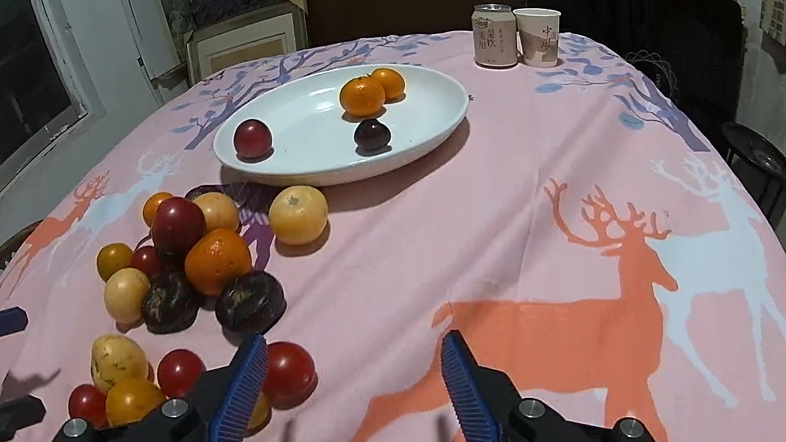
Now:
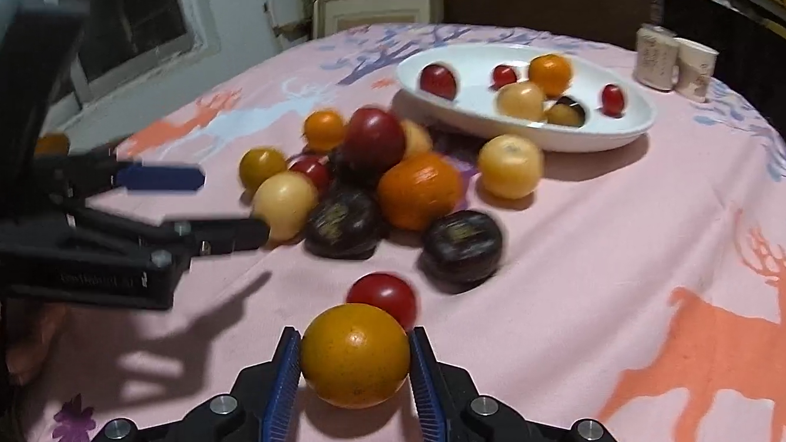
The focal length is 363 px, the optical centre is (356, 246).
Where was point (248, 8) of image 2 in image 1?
[124, 66]
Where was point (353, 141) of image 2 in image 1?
[159, 233]
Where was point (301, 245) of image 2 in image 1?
[144, 325]
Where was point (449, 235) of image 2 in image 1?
[233, 300]
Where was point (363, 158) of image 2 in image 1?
[169, 246]
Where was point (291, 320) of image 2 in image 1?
hidden
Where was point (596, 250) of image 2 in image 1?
[374, 278]
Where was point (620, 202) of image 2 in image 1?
[413, 218]
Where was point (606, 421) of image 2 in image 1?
[371, 439]
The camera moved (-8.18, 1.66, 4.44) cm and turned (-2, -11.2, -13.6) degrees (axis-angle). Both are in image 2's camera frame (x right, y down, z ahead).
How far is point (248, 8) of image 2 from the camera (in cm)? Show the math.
Same point in image 1: (124, 66)
Lens distortion: too large to triangulate
Estimated depth ≈ 128.3 cm
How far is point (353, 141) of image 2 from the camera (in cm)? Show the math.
Same point in image 1: (159, 233)
Lens distortion: too large to triangulate
Estimated depth ≈ 19.8 cm
